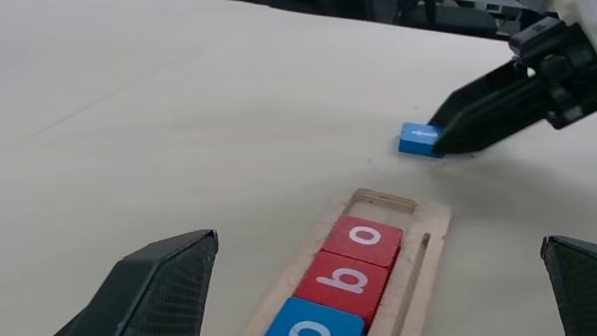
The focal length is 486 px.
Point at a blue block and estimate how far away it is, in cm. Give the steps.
Position in the image: (421, 140)
Endpoints: (400, 137), (437, 141)
Span in the image = sqrt((437 - 400)^2 + (141 - 137)^2) = 37 px
True span: about 2.3 cm
Depth = focal length * true span / span in the image = 486 * 2.3 / 37 = 30.2 cm
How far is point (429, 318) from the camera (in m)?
0.196
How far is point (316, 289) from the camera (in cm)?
18.5
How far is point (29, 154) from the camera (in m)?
0.283
